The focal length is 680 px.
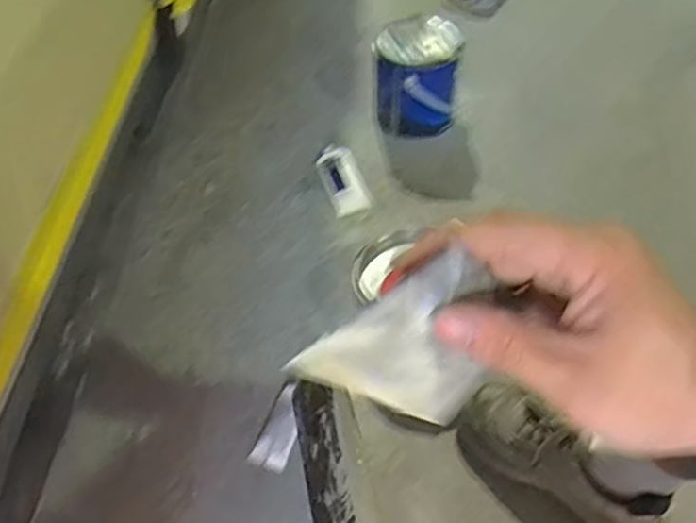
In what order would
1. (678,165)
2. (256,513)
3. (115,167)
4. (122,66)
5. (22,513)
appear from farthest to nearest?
(678,165) > (256,513) > (115,167) > (122,66) > (22,513)

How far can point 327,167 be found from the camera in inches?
43.67

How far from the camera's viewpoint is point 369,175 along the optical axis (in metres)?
1.102

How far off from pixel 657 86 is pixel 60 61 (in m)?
1.044

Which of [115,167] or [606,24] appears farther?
[606,24]

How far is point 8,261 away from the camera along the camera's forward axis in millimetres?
333

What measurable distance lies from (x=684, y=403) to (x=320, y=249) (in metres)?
0.813

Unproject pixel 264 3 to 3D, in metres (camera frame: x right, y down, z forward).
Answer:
(-0.192, -0.592, 1.554)

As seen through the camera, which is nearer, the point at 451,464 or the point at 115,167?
the point at 115,167

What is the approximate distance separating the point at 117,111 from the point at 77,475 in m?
0.503

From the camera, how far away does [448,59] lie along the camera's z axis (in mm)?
1057

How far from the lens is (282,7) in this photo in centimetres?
152.8

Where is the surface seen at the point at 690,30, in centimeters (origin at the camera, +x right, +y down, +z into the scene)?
(57.7, -38.8, 112.0)

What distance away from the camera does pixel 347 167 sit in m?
1.104

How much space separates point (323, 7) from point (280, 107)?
0.418 metres

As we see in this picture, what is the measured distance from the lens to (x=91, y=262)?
554mm

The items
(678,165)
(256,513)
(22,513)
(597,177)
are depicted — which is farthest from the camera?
(597,177)

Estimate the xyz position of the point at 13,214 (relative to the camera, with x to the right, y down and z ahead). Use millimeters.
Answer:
(-165, -23, 338)

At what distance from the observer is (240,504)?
794 mm

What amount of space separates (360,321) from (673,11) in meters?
1.082

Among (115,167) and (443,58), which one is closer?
(115,167)

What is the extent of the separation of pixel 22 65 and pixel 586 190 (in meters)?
1.185

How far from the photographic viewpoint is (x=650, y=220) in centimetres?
128.1
